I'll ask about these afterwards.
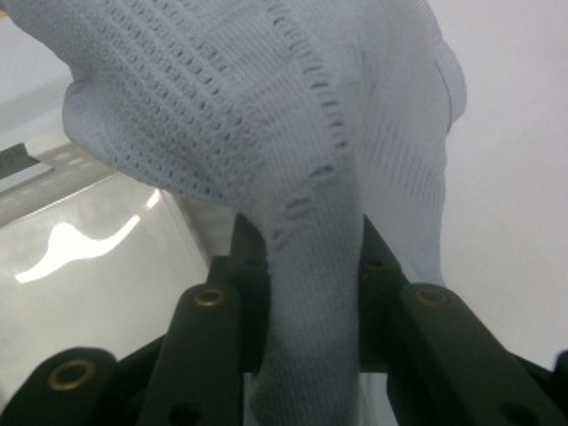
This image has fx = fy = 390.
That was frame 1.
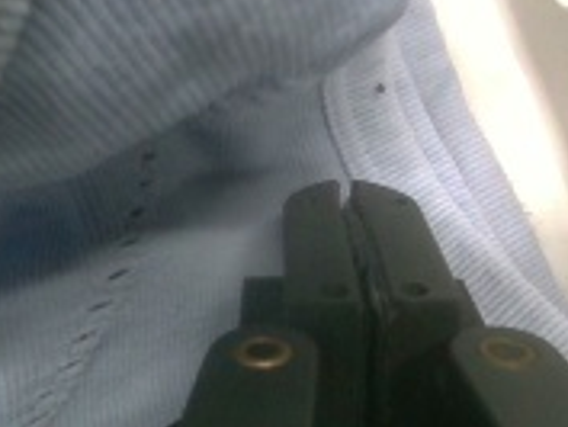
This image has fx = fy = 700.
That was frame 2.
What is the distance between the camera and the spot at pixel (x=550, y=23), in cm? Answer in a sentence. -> The range from the camera to the spot at pixel (x=550, y=23) is 13.2 cm.
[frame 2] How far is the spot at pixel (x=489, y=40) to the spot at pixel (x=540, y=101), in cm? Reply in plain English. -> Straight-line distance, the spot at pixel (x=489, y=40) to the spot at pixel (x=540, y=101): 1.6 cm.
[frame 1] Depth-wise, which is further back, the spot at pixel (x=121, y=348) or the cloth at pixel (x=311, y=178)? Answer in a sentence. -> Of the spot at pixel (x=121, y=348) and the cloth at pixel (x=311, y=178), the one farther from the camera is the spot at pixel (x=121, y=348).
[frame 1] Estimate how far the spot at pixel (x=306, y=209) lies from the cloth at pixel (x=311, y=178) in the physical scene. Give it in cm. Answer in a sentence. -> The cloth at pixel (x=311, y=178) and the spot at pixel (x=306, y=209) are 0.7 cm apart.
